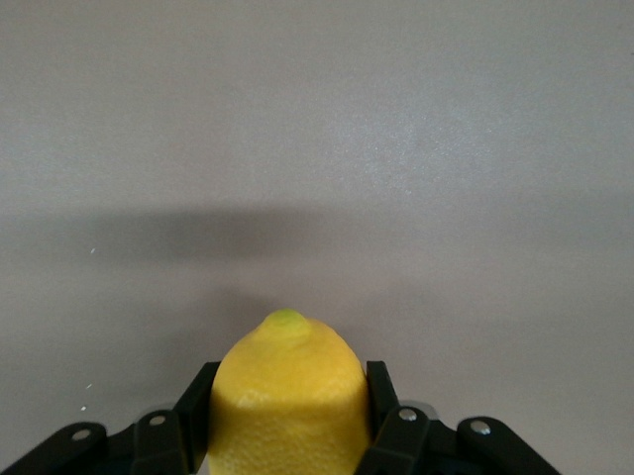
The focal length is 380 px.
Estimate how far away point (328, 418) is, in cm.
12.3
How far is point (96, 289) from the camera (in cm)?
22.3
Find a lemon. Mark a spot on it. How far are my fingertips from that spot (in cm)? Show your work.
Where the fingertips would meet: pixel (294, 378), depth ≈ 16.4 cm
Lemon: pixel (289, 413), depth ≈ 12.2 cm
Forward = object depth - fingertip depth = 12.2 - 16.4 = -4.2 cm
Right of the fingertips ≈ 0.1 cm
Down from the fingertips ≈ -0.4 cm
Total distance = √(forward² + right² + down²) = √((-4.2)² + 0.1² + (-0.4)²) = 4.2 cm
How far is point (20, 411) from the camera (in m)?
0.23
